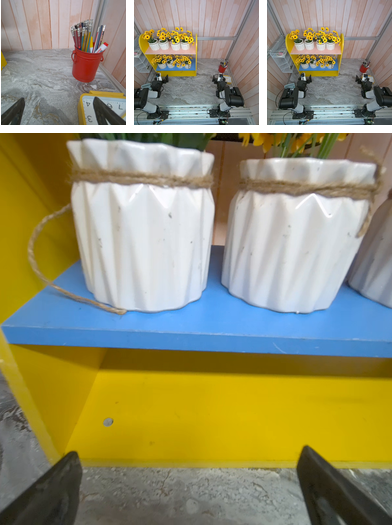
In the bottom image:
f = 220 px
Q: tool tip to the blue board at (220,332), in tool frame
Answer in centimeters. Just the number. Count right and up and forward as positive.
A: [1.8, 3.2, 4.9]
